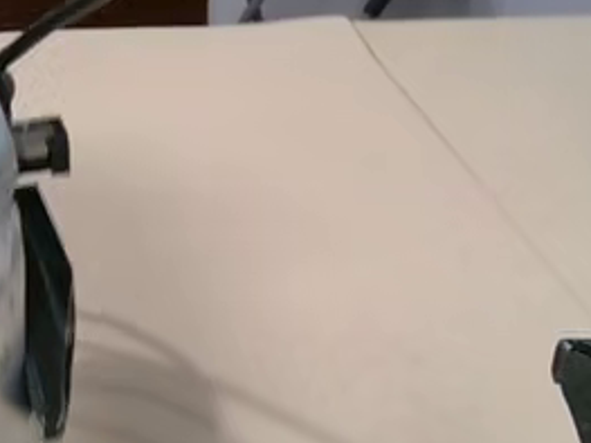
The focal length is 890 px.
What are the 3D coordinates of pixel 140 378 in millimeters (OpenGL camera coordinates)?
(-63, -64, -351)

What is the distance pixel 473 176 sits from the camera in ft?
1.712

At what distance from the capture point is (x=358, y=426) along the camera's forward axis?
0.340 meters

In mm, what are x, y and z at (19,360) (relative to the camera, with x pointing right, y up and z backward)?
(-48, -24, -148)

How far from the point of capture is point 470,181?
1.702 feet

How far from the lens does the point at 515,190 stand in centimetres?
51.2

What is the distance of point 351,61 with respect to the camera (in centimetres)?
65.6

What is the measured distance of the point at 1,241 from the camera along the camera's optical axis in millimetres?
139

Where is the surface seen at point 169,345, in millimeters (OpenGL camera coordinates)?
(-54, -53, -370)

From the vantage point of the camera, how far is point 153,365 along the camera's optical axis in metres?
0.358

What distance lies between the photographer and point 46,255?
6.52 inches

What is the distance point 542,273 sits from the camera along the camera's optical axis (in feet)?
1.461
